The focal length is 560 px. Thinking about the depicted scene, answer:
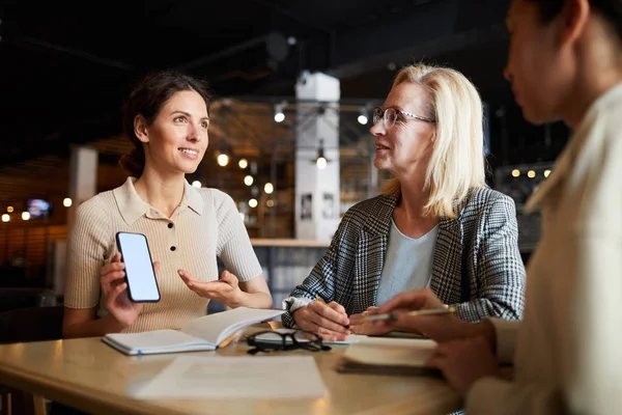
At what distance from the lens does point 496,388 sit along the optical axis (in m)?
0.75

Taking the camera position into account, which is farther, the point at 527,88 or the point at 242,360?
the point at 242,360

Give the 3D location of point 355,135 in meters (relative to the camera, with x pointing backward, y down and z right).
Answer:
(-10.59, -1.37, 0.84)

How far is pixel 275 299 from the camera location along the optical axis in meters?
6.73

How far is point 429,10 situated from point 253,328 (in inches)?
236

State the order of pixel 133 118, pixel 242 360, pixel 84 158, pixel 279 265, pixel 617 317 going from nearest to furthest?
pixel 617 317
pixel 242 360
pixel 133 118
pixel 279 265
pixel 84 158

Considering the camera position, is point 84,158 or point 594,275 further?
point 84,158

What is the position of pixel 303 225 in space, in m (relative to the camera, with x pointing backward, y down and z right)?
(-9.12, 0.30, -0.13)

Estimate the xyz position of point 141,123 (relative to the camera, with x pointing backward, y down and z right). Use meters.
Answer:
(-2.04, -0.31, -0.62)

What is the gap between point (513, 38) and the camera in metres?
0.87

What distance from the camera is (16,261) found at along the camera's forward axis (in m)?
15.1

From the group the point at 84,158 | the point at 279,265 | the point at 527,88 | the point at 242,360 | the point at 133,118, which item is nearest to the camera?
the point at 527,88

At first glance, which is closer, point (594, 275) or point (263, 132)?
point (594, 275)

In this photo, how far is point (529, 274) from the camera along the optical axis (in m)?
0.77

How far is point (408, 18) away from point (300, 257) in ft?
10.7

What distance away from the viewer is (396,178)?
80.7 inches

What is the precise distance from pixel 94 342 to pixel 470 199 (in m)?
1.15

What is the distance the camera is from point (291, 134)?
10.0 metres

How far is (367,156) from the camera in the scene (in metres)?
10.1

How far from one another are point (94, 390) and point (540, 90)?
2.62 ft

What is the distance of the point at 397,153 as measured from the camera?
6.23 ft

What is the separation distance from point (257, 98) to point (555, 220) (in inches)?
311

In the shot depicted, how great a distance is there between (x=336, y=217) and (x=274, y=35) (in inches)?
120
